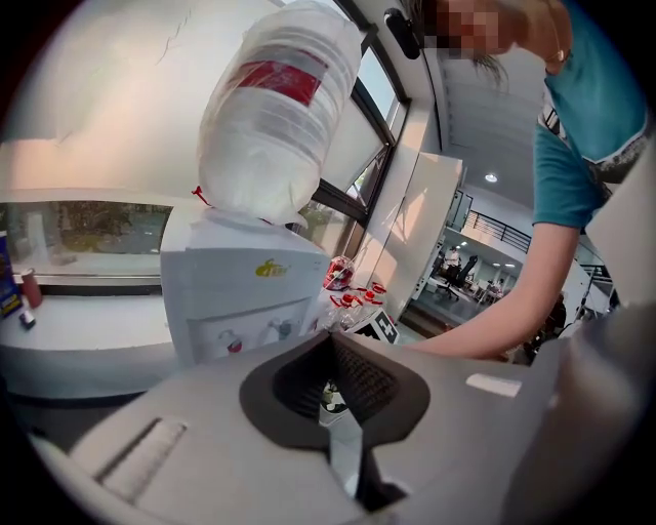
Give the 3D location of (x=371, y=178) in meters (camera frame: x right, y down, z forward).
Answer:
(0.423, -0.824, 1.432)

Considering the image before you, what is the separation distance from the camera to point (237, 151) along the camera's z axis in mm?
168

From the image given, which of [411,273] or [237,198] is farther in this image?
[411,273]

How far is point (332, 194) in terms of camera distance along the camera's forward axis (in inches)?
40.16

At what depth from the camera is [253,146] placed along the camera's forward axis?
0.17 meters

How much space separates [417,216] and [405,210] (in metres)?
0.13

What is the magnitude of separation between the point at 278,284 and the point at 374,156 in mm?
1610

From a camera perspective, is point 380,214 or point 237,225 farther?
point 380,214

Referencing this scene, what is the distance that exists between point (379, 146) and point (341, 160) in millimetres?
551

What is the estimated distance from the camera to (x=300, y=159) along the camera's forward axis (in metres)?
0.22

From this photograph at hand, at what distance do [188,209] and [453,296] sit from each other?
448.6 centimetres

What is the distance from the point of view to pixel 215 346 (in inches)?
8.42

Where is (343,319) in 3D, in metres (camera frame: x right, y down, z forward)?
(0.091, 0.374, 0.944)

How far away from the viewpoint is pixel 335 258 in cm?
128.2

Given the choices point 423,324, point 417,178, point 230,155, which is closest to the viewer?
point 230,155

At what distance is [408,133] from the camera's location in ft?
4.00

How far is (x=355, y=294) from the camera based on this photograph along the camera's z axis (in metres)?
1.10

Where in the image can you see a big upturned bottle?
[272, 113]
